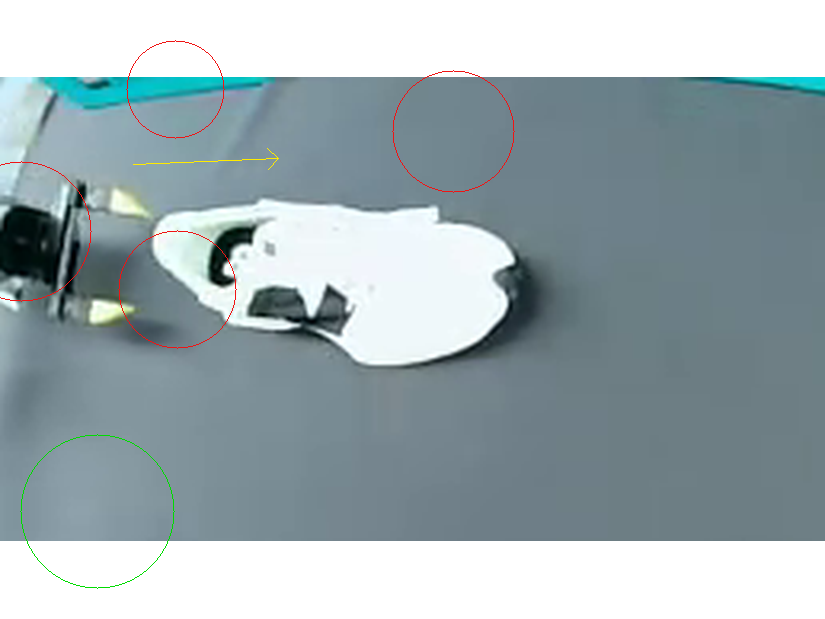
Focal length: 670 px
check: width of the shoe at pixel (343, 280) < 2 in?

No

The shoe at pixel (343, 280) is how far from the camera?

18.7 in

